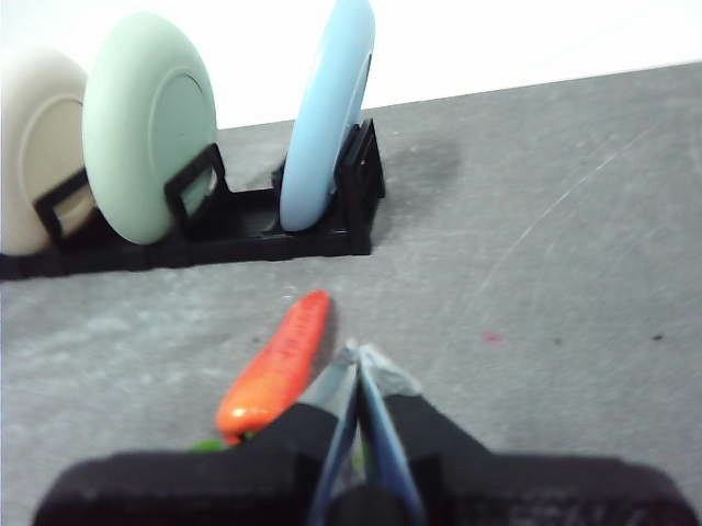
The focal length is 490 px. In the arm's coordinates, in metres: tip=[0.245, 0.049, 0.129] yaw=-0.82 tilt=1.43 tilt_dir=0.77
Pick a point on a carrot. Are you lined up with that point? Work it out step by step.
Carrot: at (274, 368)
Where the gripper would land if it went straight down: below the picture
Error right in the picture ≈ -0.061 m
Error up in the picture ≈ 0.105 m
Picture right, in the arm's axes = (cos(yaw), sin(yaw)) = (cos(-0.82), sin(-0.82)) = (0.682, -0.731)
Picture up, in the arm's axes = (-sin(yaw), cos(yaw)) = (0.731, 0.682)
Move = error right · picture right + error up · picture up = -0.061 · (0.682, -0.731) + 0.105 · (0.731, 0.682) = (0.035, 0.116) m
Goal = tip + move = (0.245, 0.049) + (0.035, 0.116) = (0.280, 0.165) m
Length of the move = √(0.035² + 0.116²) = 0.121 m
Lined up (within 0.02 m)? 0.121 ≥ 0.02, so no
